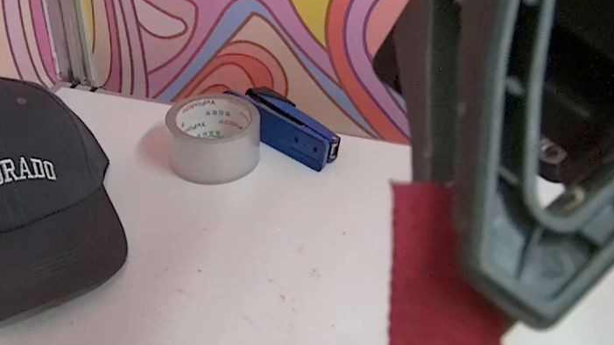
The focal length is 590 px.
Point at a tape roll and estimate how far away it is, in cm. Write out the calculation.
Location: (214, 124)
Opposite edges: (171, 140), (259, 136)
Size in pixels = sqrt((259 - 171)^2 + (140 - 136)^2) = 88 px
Real size: about 8.8 cm
Distance from the camera = focal length * real size / size in pixels = 590 * 8.8 / 88 = 59.0 cm
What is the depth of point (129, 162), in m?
0.627
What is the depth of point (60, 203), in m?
0.506
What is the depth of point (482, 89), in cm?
10.0
